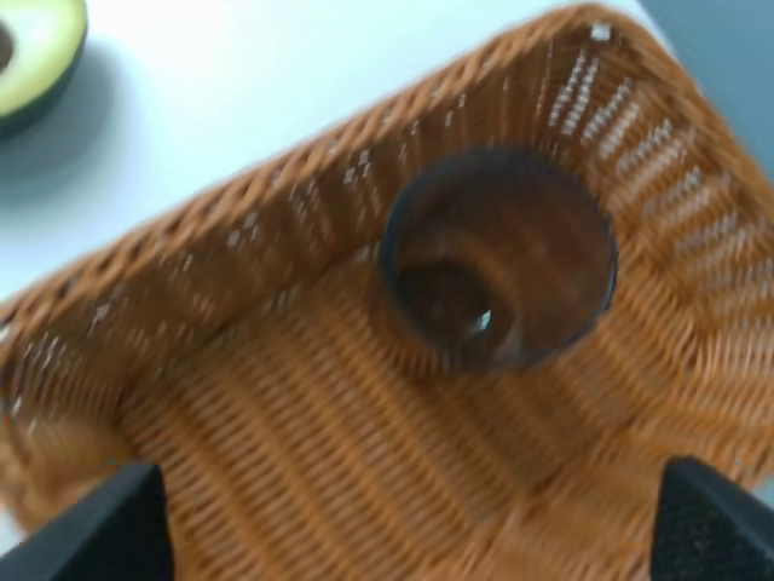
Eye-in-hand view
Compared with the jaws, the woven basket located at (208,347) is off to the left.
Compared with the jaws, the dark translucent cup-like picker located at (498,254) is off to the right.
In camera coordinates, the dark translucent cup-like picker located at (498,254) has a depth of 33.0 centimeters.
